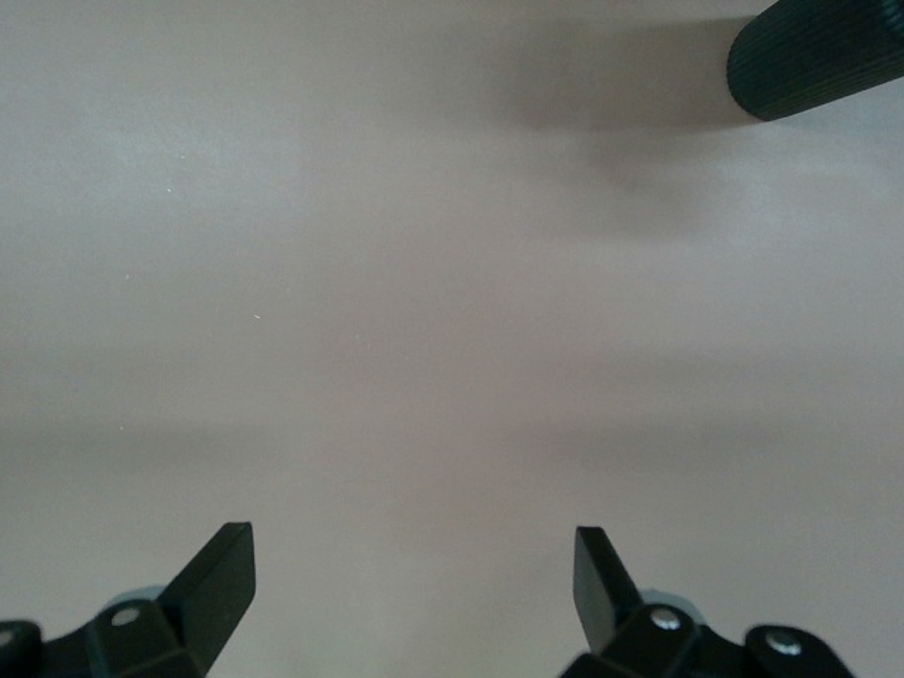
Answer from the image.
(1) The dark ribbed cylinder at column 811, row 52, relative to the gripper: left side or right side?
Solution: Right
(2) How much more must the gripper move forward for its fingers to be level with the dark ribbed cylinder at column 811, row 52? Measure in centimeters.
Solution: 26.0 centimeters
